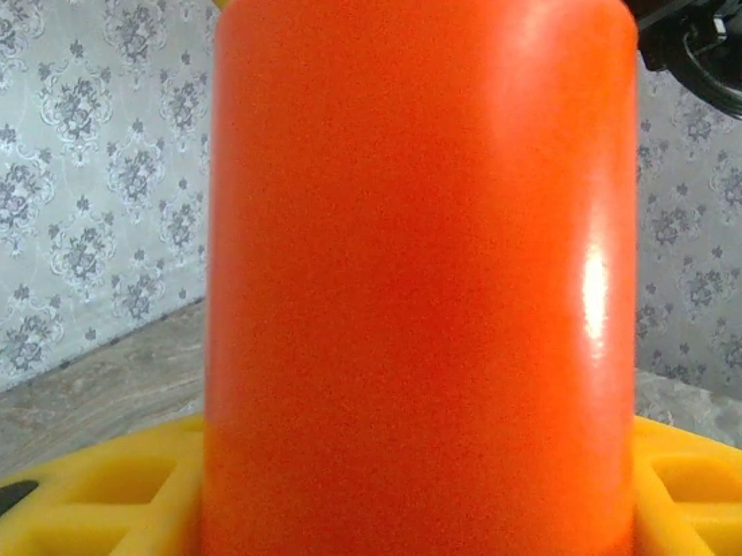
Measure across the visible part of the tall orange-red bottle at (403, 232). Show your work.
Physical size ≈ 4.4 cm
Edge pixels: (212, 231), (635, 235)
Apparent size = sqrt((635 - 212)^2 + (235 - 231)^2) = 423 px
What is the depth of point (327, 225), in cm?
4.7
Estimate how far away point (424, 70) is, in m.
0.045
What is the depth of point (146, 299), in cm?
55.4
